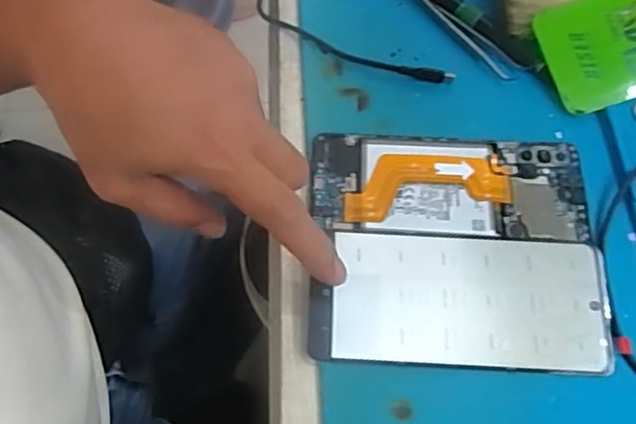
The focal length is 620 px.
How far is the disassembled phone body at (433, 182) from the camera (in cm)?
36.8
